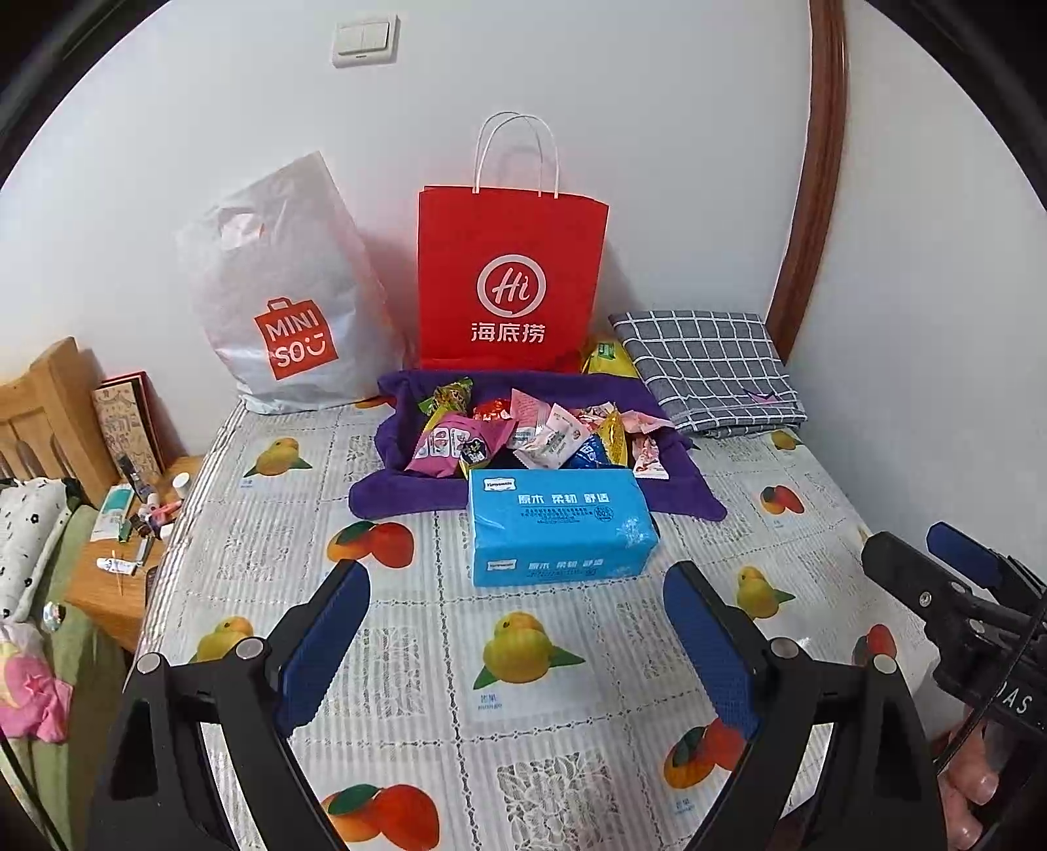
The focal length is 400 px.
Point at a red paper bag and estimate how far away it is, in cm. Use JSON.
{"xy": [511, 275], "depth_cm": 45.3}
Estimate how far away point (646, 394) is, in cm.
53.2
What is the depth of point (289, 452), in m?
0.425
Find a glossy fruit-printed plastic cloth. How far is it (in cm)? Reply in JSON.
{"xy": [542, 654], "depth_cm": 28.6}
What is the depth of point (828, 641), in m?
0.287
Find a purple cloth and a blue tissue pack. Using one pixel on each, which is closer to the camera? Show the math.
Purple cloth: at (387, 488), depth ≈ 36.0 cm
Blue tissue pack: at (557, 524), depth ≈ 31.6 cm
Depths: 31.6 < 36.0
Closer to the camera: blue tissue pack
